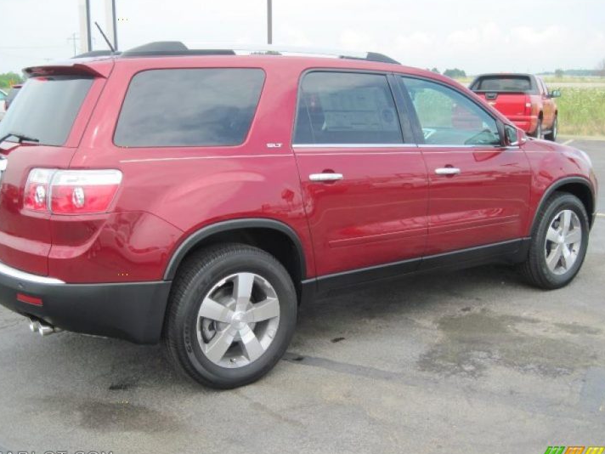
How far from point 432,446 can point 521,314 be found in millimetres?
2113

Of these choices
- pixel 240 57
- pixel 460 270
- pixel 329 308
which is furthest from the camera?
pixel 460 270

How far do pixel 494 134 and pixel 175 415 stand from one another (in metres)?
3.03

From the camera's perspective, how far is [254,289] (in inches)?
151

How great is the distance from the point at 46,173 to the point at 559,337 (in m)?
3.30

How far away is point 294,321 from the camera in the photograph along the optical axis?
397 cm

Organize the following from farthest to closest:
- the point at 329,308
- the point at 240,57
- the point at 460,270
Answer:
1. the point at 460,270
2. the point at 329,308
3. the point at 240,57

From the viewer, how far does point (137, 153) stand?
3.39 m

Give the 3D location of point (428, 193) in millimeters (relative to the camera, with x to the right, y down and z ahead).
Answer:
(818, -217, 4508)

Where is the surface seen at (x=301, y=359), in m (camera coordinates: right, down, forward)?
(-0.01, 0.80, 4.20)

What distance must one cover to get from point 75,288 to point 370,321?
2245 millimetres

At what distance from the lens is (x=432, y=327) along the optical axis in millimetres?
4734

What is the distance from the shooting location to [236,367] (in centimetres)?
375

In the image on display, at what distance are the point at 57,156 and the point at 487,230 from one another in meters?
3.02

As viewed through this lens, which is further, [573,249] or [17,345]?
[573,249]

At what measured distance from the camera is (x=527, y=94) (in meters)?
15.9

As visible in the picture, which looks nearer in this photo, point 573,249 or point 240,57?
point 240,57

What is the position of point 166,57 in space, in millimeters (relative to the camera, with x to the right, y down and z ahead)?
(-727, -909, 3704)

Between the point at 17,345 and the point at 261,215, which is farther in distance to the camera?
the point at 17,345

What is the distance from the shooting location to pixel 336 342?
4.48 metres

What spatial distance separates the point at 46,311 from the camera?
11.0 feet

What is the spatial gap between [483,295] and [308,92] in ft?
7.79

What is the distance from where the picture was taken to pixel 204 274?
3.53 m
